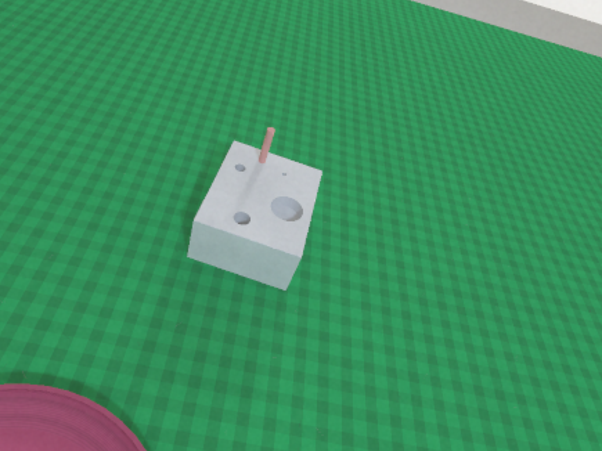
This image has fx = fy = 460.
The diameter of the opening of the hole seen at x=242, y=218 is 1.4 cm.
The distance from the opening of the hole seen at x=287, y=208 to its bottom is 1.2 cm.
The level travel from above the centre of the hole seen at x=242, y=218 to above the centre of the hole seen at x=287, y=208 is 4.3 cm.
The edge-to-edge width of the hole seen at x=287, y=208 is 2.9 cm.
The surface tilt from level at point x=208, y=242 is 90°.
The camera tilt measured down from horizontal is 46°.
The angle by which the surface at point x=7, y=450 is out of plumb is 90°.
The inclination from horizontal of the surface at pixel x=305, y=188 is 0°.
